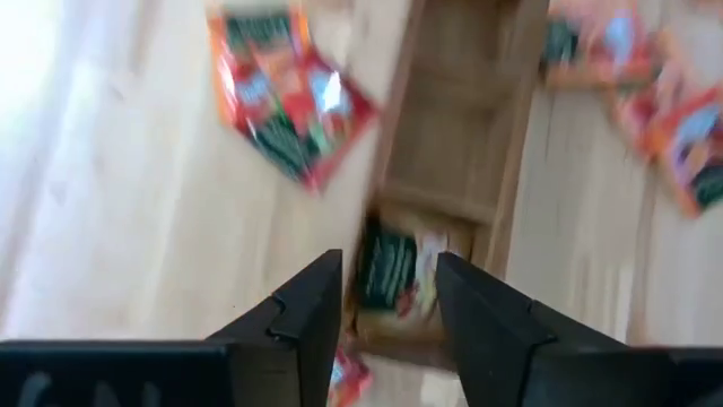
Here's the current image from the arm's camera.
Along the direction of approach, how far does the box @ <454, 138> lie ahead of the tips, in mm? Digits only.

147

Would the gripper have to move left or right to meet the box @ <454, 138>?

right

